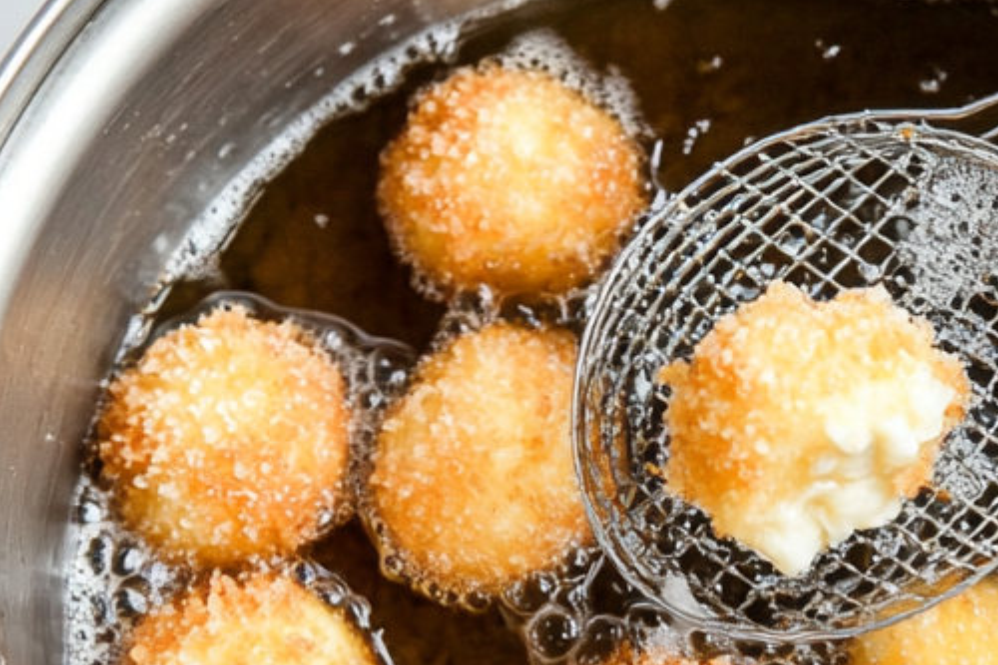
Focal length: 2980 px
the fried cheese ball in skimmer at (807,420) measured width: 40 mm
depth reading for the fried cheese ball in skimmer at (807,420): 387 mm
